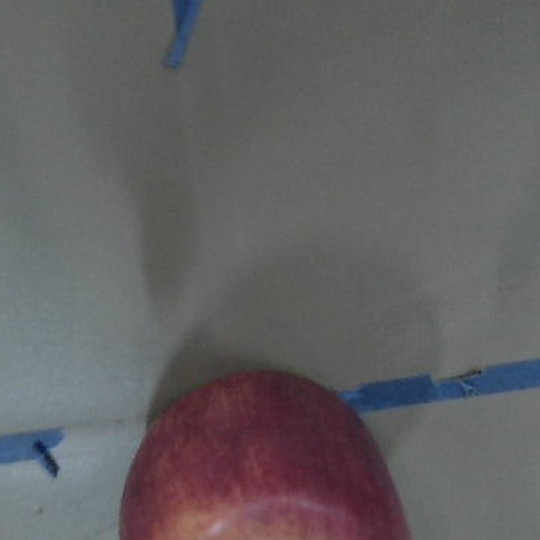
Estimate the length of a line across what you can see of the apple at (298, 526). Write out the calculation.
True size ≈ 6.8 cm
Endpoints: (120, 526), (406, 526)
Apparent size = 406 − 120 = 286 px
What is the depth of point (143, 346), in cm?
19.1
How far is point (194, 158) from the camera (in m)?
0.169
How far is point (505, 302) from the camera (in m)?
0.188
